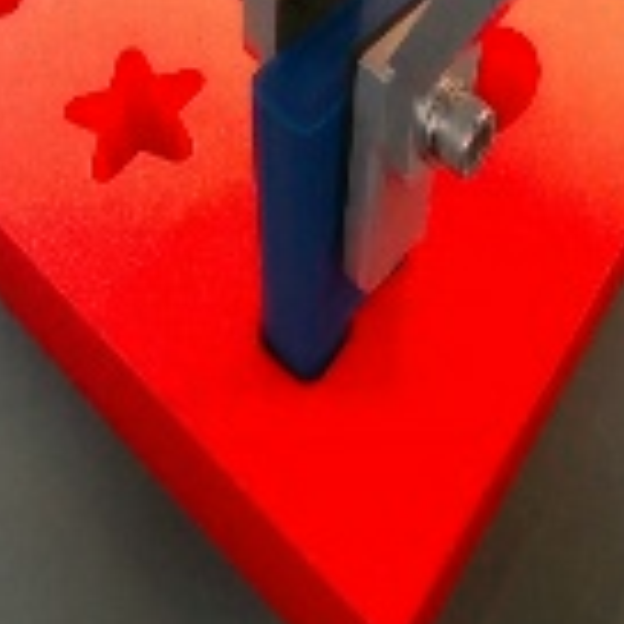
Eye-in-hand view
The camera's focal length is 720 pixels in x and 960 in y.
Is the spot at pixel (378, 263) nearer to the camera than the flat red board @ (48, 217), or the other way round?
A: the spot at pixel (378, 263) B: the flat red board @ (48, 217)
A: the spot at pixel (378, 263)
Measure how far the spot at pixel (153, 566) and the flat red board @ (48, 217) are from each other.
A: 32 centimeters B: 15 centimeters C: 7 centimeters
C: 7 centimeters
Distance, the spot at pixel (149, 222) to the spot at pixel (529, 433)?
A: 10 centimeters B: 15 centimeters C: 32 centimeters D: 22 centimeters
A: 10 centimeters
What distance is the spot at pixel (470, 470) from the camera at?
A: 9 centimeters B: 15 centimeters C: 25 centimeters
B: 15 centimeters
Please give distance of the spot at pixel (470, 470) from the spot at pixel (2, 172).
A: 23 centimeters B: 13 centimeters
B: 13 centimeters
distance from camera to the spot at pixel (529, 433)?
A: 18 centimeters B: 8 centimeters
A: 18 centimeters
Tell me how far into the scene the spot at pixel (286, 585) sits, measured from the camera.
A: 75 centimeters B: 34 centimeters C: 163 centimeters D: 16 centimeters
D: 16 centimeters
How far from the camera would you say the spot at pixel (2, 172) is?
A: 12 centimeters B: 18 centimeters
B: 18 centimeters
